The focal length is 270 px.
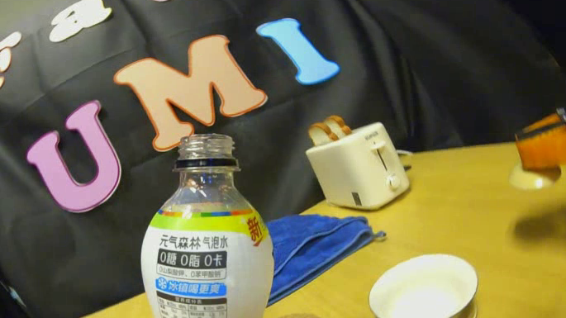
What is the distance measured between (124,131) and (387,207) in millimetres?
633

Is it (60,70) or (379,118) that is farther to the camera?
(379,118)

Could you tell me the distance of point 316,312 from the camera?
23.7 centimetres

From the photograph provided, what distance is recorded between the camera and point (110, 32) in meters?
0.613

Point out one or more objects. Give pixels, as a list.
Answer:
- uncapped plastic water bottle [209, 280]

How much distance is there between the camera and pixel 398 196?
50.2 centimetres

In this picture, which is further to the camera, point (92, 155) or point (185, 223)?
point (92, 155)

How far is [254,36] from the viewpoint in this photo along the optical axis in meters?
0.761

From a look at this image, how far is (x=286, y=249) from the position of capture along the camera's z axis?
359 mm

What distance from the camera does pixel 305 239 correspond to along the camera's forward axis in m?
0.357

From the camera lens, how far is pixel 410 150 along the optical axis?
88.3 cm

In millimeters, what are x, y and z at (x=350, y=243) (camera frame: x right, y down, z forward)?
(101, 127, 348)

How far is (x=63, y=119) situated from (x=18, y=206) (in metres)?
0.296

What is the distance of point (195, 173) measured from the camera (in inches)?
3.90

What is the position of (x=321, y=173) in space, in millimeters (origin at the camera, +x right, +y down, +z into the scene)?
(85, 33, 586)

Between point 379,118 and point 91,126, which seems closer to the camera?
point 91,126

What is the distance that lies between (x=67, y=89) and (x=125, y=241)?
51.6 centimetres

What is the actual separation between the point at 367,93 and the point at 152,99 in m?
0.638
